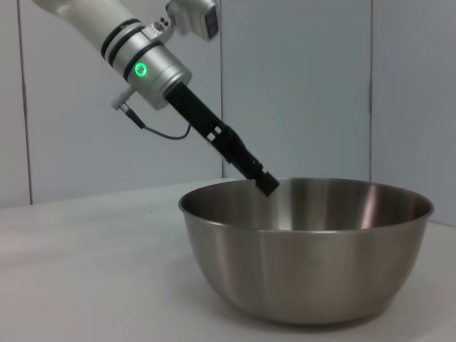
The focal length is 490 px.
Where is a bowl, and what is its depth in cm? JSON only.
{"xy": [321, 252], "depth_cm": 35.4}
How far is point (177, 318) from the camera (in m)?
0.420
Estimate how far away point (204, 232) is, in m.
0.397
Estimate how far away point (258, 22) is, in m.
0.963
